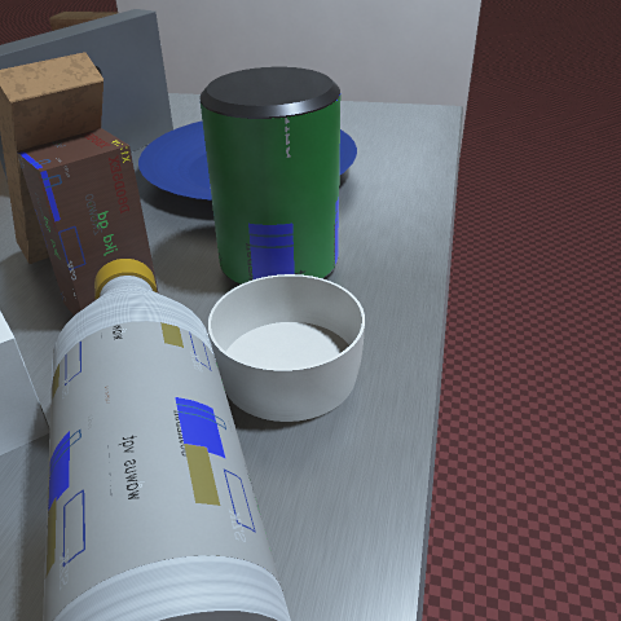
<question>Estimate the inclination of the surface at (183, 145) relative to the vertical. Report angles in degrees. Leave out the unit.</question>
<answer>71</answer>
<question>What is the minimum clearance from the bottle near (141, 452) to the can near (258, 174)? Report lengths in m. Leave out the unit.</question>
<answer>0.05</answer>
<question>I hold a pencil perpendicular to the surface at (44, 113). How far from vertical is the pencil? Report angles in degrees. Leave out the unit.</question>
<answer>59</answer>
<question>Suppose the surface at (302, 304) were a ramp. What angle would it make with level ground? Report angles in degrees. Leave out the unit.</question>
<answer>85</answer>
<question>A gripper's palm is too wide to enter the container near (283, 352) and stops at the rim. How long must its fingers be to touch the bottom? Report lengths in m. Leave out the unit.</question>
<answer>0.03</answer>
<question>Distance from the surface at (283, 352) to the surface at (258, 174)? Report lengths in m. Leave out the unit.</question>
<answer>0.09</answer>
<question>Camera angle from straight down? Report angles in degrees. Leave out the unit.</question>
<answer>53</answer>
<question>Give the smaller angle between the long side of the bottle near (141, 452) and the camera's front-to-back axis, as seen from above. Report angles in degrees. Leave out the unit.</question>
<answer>17</answer>
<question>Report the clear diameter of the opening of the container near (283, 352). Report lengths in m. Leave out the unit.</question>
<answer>0.07</answer>
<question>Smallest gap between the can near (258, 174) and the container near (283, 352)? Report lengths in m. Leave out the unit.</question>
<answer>0.03</answer>
